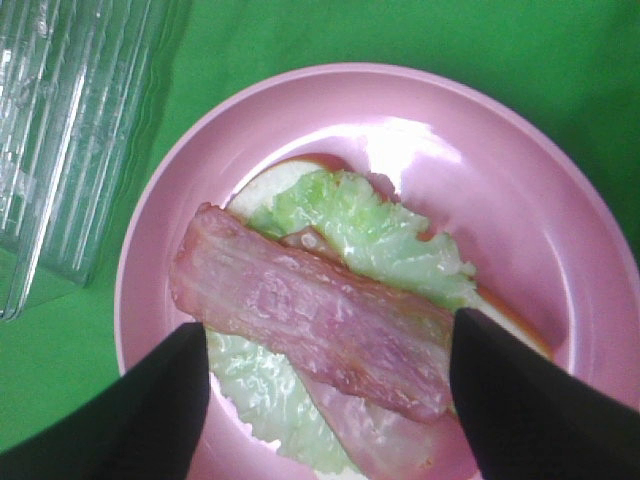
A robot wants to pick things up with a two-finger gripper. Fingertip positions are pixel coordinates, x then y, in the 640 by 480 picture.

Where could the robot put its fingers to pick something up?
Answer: [[37, 199], [101, 153]]

